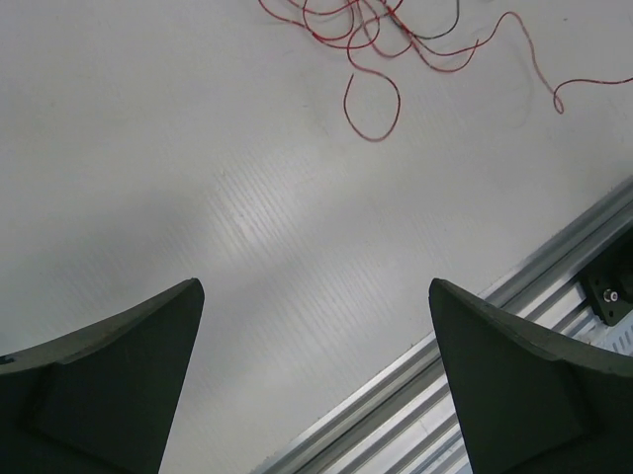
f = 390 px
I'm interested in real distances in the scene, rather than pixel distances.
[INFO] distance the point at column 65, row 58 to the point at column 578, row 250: 48 centimetres.
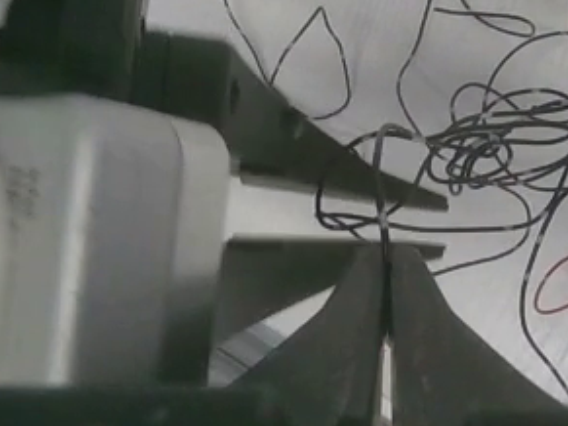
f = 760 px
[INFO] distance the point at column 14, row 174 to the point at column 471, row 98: 28 centimetres.
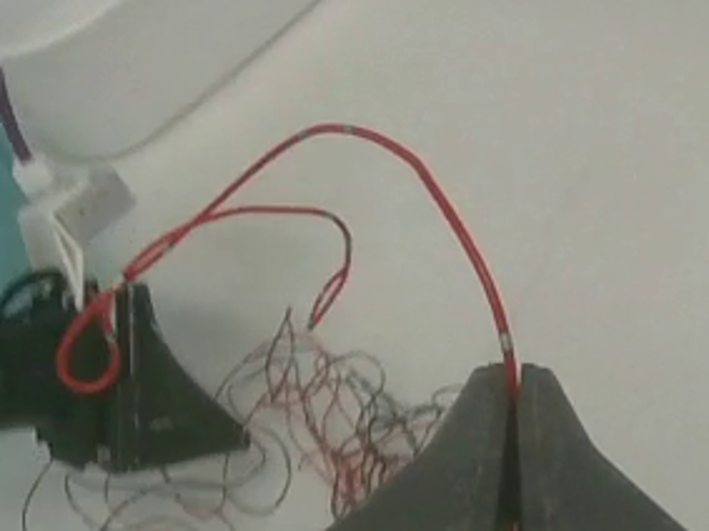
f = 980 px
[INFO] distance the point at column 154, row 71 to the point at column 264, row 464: 33 centimetres.
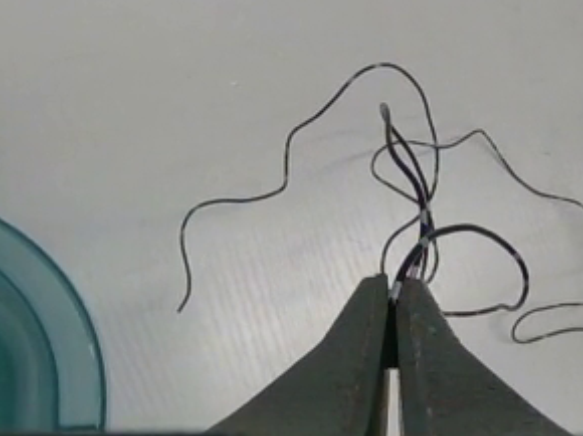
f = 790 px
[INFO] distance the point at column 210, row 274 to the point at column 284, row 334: 5 centimetres.
